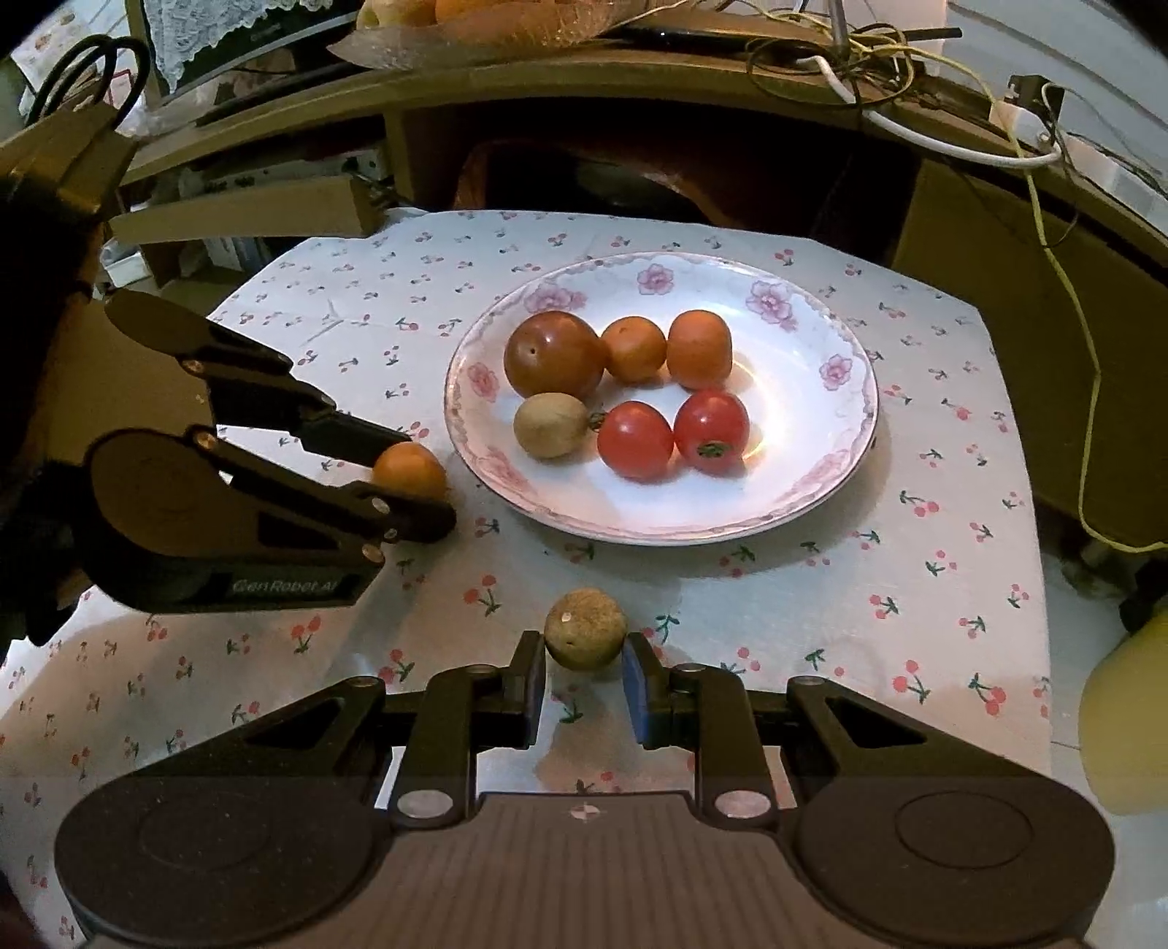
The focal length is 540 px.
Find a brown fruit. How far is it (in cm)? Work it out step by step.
Pixel: (585, 627)
Edge pixels: (560, 664), (610, 597)
Size in the image = √((610 - 560)² + (664 - 597)²) = 84 px
Actual size ≈ 2.3 cm
Depth = focal length × actual size / size in the image = 540 × 2.3 / 84 = 14.8 cm
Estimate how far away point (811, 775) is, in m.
0.070
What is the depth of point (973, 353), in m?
0.261
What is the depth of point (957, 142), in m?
0.219
